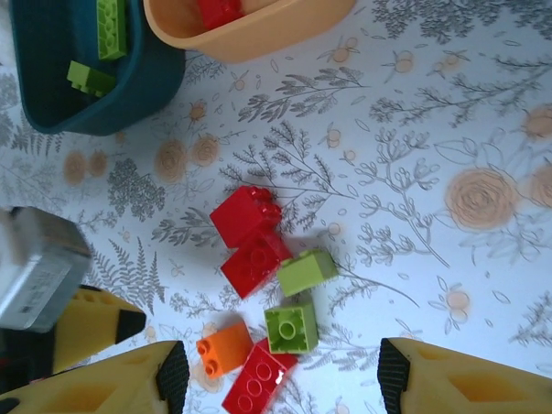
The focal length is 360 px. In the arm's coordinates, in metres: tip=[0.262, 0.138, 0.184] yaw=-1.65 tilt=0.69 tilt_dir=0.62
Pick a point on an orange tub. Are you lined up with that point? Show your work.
Orange tub: pixel (283, 23)
Going straight down, the gripper lands at: (398, 285)
Error right in the picture ≈ -0.057 m
Error up in the picture ≈ 0.176 m
Picture right, in the arm's axes = (cos(yaw), sin(yaw)) = (cos(-1.65), sin(-1.65)) = (-0.079, -0.997)
Picture up, in the arm's axes = (-sin(yaw), cos(yaw)) = (0.997, -0.079)
Move = error right × picture right + error up × picture up = -0.057 × (-0.079, -0.997) + 0.176 × (0.997, -0.079) = (0.180, 0.043) m
Goal = tip + move = (0.262, 0.138) + (0.180, 0.043) = (0.442, 0.181) m
Length of the move = √(0.180² + 0.043²) = 0.185 m
Lined up (within 0.02 m)? 0.185 ≥ 0.02, so no
